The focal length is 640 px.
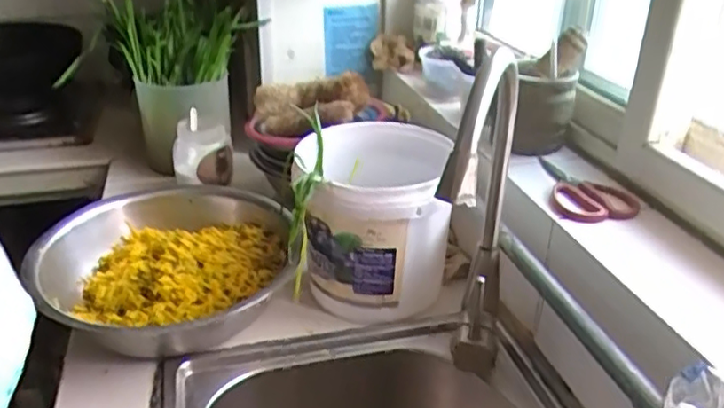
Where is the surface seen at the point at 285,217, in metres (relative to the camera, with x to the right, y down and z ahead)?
(-0.100, 0.018, 0.836)

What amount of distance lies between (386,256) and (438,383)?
161 millimetres

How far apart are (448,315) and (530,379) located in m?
0.126

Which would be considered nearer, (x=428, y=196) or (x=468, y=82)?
(x=428, y=196)

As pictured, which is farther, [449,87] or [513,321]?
[449,87]

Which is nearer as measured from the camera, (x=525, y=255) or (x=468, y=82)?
(x=525, y=255)

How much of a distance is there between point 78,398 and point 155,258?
17.1 centimetres

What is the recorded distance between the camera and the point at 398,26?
1.135 meters

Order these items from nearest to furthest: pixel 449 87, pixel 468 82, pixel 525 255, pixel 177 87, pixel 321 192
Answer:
1. pixel 525 255
2. pixel 321 192
3. pixel 468 82
4. pixel 449 87
5. pixel 177 87

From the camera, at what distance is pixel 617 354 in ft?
1.705

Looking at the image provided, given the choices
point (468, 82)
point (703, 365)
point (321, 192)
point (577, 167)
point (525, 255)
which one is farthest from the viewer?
point (468, 82)

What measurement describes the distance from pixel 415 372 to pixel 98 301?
0.383m

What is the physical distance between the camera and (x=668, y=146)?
2.282 ft

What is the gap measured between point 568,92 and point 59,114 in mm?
1014

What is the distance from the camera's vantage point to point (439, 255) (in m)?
0.862

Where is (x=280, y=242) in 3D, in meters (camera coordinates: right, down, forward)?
(-0.106, 0.050, 0.832)

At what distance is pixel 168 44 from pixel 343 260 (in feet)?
2.005

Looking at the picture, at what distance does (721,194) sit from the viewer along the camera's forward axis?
1.981 feet

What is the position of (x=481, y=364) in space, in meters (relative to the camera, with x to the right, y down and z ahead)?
(0.128, 0.172, 0.683)

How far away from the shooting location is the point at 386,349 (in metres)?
0.759

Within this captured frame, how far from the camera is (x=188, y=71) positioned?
1147mm

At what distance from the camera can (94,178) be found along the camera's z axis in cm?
120.8

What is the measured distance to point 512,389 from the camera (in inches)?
27.95
